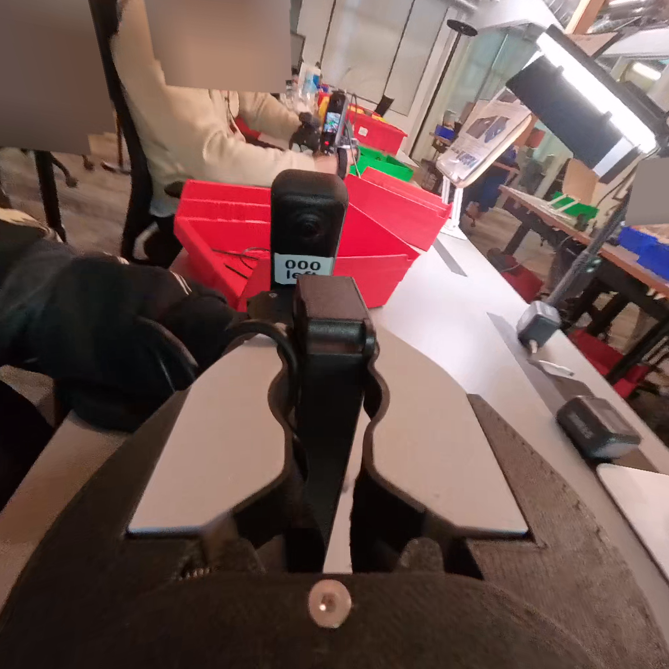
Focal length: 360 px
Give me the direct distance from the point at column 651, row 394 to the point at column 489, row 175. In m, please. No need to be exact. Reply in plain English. My estimate is 2.9 m.
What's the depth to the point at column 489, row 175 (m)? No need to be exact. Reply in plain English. About 4.2 m from the camera.
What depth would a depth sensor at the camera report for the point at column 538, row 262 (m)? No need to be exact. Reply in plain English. 3.9 m or so.
